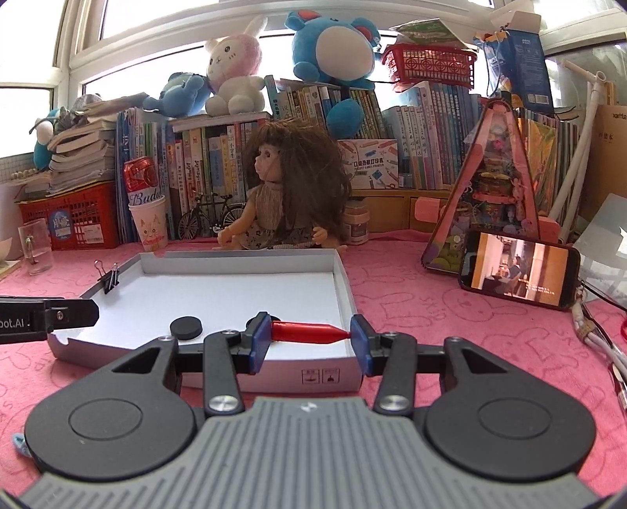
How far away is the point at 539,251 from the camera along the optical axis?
282 millimetres

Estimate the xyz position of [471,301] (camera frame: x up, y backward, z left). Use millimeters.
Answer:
(-62, -309, -194)

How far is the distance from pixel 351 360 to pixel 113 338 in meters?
0.24

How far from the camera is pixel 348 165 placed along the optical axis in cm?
53.3

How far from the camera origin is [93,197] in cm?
51.4

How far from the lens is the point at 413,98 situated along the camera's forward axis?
511 millimetres

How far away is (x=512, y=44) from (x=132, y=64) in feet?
3.39

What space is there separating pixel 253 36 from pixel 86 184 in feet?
1.72

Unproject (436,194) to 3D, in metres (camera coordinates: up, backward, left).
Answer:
(0.109, -0.540, -0.254)

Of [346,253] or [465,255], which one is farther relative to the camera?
[346,253]

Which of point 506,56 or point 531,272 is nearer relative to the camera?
point 531,272

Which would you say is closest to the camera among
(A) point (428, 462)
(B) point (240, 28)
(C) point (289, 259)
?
(A) point (428, 462)

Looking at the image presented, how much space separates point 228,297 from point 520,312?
35.1 centimetres

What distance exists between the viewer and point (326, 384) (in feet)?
0.63

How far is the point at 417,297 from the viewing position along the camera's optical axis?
1.085ft

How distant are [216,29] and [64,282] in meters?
0.71

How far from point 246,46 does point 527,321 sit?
725 mm

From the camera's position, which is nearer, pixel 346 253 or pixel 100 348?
pixel 100 348

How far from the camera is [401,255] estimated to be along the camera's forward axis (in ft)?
1.51

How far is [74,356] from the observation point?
0.625 ft

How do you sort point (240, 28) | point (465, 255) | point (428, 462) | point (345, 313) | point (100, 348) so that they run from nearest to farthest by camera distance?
point (428, 462) < point (100, 348) < point (345, 313) < point (465, 255) < point (240, 28)

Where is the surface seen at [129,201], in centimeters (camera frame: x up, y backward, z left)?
(9.2, -48.0, 34.5)

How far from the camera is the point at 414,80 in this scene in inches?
20.48
